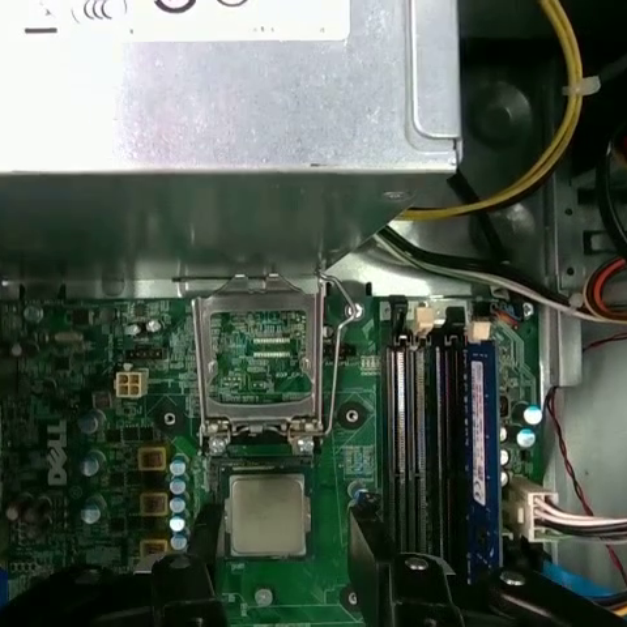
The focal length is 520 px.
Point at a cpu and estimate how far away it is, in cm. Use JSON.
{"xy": [268, 514], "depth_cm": 20.7}
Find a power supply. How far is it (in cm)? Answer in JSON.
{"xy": [143, 119], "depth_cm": 7.3}
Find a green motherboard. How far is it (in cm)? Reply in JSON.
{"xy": [75, 393], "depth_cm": 21.2}
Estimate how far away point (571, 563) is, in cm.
22.9
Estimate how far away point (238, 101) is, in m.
0.07
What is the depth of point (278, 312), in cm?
21.4
